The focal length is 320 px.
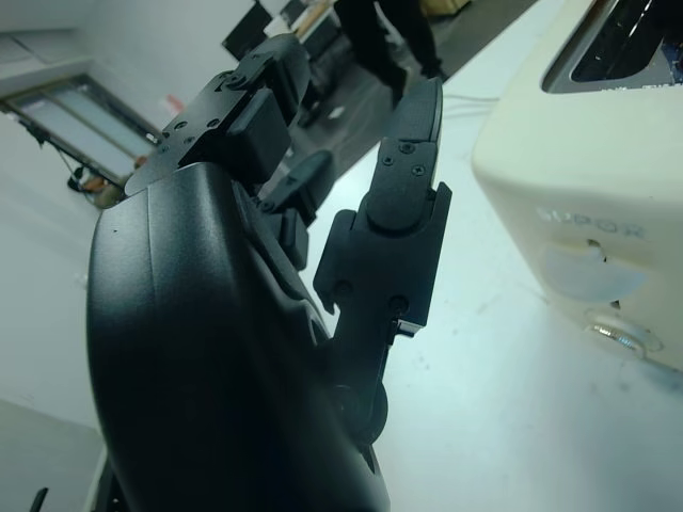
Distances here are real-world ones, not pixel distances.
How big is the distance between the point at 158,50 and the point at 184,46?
11.90 inches

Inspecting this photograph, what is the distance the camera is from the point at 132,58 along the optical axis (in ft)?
10.726

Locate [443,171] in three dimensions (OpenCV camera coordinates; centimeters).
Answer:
(13.1, -9.1, 37.7)

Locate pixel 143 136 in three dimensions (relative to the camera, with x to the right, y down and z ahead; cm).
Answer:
(-212.6, -125.1, 354.2)

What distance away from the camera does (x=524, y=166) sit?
126 millimetres

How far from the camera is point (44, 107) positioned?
2.781 m

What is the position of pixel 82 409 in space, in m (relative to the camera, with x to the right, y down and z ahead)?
(-1.249, 0.805, 1.558)

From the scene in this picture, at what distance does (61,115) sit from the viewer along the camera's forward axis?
2869mm

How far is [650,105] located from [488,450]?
20.9 cm

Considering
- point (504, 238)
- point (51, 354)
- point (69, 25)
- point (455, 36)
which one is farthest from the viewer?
point (69, 25)

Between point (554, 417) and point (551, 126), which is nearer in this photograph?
point (551, 126)

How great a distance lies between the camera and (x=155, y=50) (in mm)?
3191

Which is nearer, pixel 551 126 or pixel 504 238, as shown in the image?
pixel 551 126

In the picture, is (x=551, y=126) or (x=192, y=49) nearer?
(x=551, y=126)

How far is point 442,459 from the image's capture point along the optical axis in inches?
8.71

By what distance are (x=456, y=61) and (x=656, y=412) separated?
2274 millimetres

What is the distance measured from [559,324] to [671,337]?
0.079m

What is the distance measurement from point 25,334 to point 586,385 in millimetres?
2213

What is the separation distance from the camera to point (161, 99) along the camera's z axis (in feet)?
11.432

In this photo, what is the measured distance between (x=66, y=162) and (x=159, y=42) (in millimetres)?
1663

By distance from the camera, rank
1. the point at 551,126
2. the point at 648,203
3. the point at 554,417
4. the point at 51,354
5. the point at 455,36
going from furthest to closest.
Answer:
1. the point at 455,36
2. the point at 51,354
3. the point at 554,417
4. the point at 551,126
5. the point at 648,203

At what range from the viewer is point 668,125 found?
95mm

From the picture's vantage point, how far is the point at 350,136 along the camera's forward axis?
7.897ft
